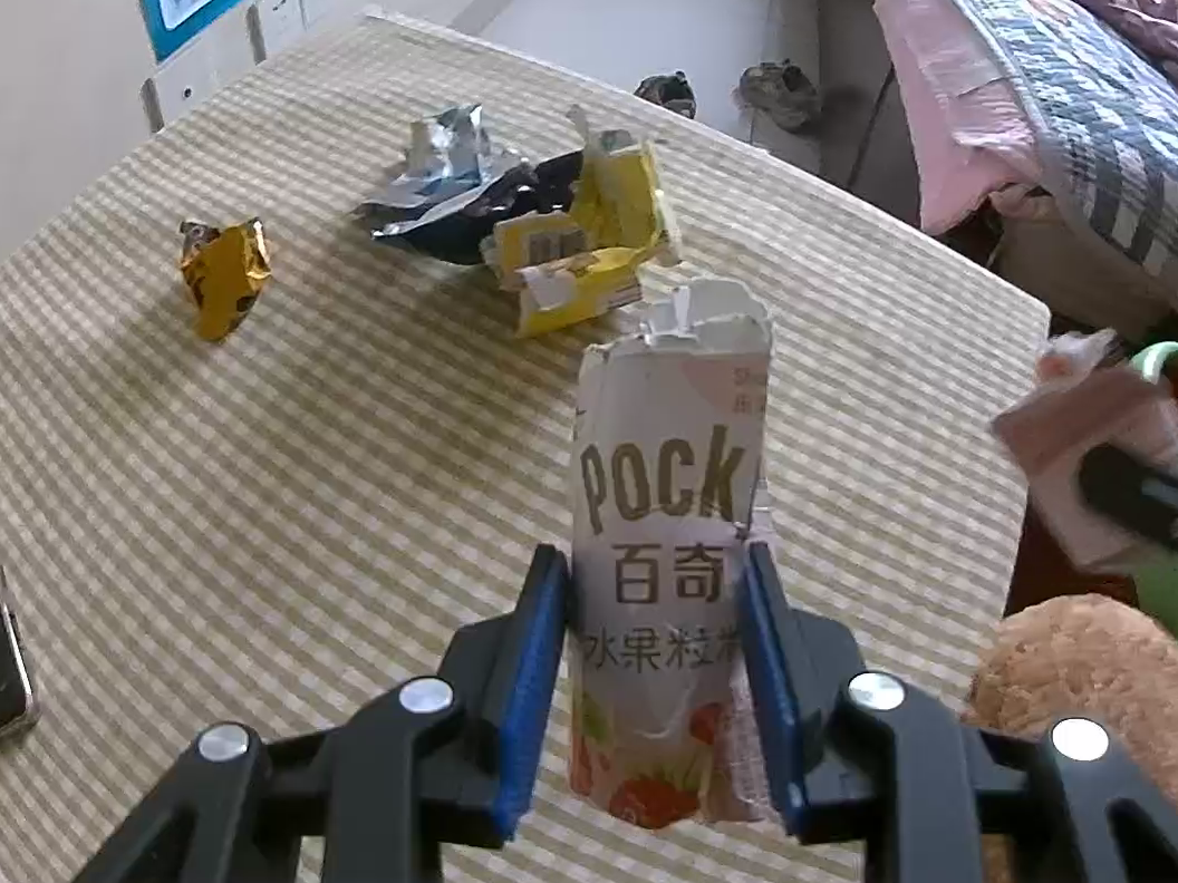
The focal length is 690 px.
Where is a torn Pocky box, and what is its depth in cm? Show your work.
Position in the image: (669, 424)
Endpoints: (573, 551), (742, 554)
Size in the image = sqrt((742 - 573)^2 + (554 - 551)^2) = 169 px
Actual size ≈ 2.8 cm
Distance = focal length * actual size / size in the image = 690 * 2.8 / 169 = 11.4 cm
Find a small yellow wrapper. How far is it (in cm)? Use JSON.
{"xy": [223, 263], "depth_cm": 25.0}
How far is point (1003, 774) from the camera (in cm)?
6.6
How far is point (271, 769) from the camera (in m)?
0.066
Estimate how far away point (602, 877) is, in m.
0.181
